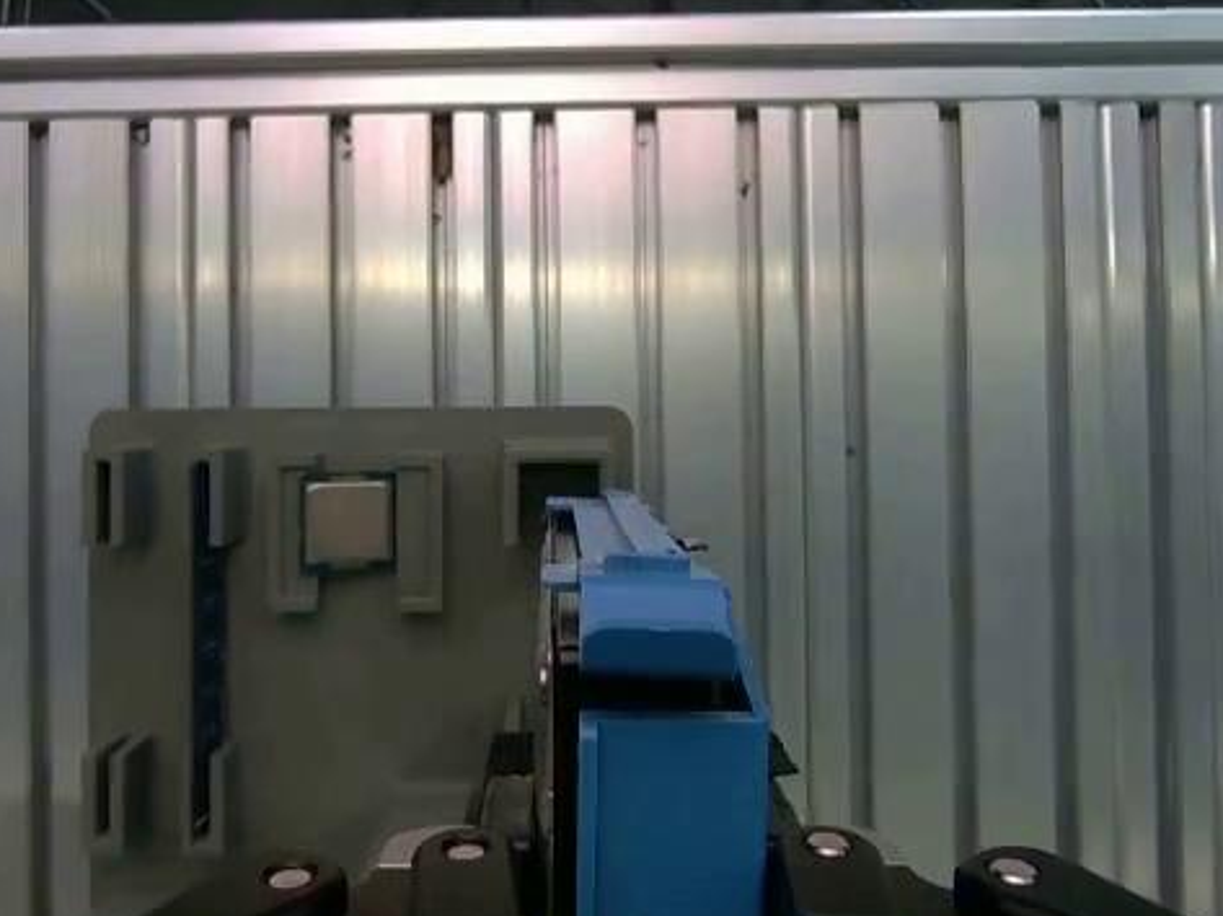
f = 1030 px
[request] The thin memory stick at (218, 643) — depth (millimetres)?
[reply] around 385 millimetres
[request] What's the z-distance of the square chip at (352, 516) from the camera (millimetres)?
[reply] around 382 millimetres
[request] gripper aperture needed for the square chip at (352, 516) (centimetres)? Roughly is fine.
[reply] around 3 centimetres
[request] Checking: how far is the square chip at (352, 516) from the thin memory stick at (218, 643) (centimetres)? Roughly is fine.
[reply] around 7 centimetres
